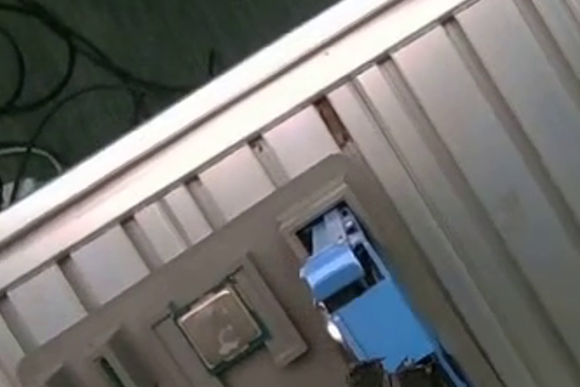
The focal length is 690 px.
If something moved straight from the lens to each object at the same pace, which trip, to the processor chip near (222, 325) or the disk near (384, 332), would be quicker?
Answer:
the disk
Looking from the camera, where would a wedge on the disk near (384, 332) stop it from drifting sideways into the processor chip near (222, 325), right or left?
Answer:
left
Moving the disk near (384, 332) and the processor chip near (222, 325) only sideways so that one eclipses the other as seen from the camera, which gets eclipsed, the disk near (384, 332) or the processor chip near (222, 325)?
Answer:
the processor chip
